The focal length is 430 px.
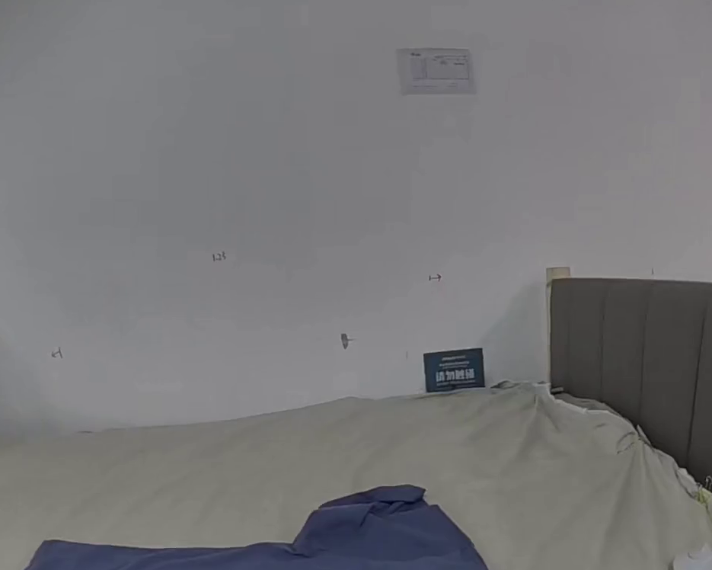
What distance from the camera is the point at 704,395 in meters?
0.461

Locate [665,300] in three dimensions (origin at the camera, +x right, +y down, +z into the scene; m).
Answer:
(0.491, -0.002, 0.581)

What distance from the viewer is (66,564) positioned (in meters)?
0.439

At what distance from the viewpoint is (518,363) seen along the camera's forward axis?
1206 mm

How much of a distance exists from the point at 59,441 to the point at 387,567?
1.148 meters

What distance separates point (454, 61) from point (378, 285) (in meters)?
0.726

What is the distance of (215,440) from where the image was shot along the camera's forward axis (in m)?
0.961

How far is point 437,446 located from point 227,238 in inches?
32.59

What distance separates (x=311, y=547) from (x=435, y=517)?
0.165 meters

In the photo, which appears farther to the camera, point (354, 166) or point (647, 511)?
point (354, 166)

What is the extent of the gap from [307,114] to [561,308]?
0.879 metres

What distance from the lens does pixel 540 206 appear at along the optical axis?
120.9 centimetres

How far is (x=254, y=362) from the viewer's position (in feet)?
4.005

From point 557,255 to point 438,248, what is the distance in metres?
0.363

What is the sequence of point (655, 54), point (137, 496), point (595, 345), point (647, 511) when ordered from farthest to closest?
point (655, 54)
point (595, 345)
point (137, 496)
point (647, 511)

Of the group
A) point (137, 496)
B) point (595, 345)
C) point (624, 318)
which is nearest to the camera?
point (137, 496)

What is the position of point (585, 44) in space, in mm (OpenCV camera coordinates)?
(714, -858, 1208)

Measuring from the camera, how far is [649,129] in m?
1.201

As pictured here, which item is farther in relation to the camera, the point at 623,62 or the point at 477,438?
the point at 623,62

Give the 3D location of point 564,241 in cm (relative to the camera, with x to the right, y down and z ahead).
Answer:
(61.3, -15.6, 120.7)

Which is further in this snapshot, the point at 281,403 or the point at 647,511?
the point at 281,403

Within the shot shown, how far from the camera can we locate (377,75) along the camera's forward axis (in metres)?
1.220

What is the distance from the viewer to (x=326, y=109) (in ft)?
4.010
